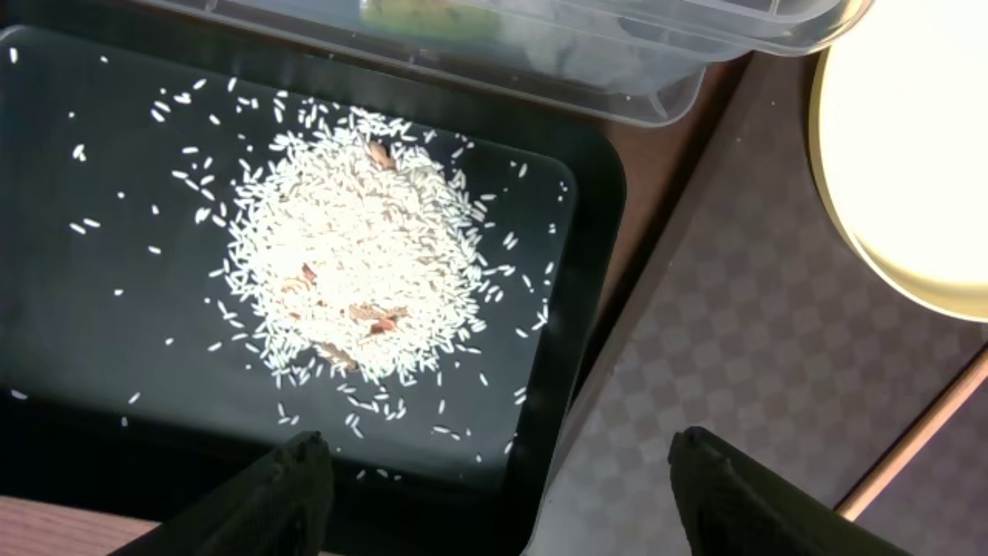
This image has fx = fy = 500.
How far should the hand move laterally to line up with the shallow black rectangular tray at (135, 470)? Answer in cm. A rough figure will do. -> Left 16 cm
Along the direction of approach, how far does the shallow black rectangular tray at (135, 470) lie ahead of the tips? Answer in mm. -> 89 mm
